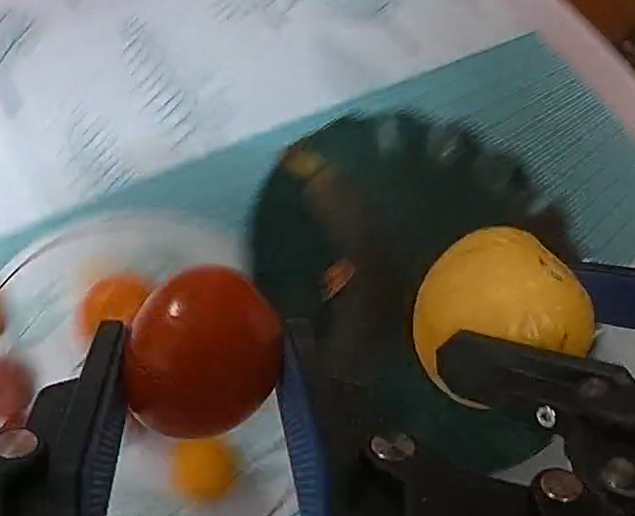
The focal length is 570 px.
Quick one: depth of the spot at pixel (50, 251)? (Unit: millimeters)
Maybe 295 millimetres.
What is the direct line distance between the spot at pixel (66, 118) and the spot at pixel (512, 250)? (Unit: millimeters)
Roughly 300 millimetres.
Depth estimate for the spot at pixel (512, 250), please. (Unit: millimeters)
148 millimetres, roughly.
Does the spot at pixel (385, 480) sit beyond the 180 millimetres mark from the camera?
no
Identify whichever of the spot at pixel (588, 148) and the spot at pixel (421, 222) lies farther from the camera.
the spot at pixel (588, 148)
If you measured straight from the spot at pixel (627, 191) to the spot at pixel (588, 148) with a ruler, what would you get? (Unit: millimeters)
I'd say 53 millimetres.
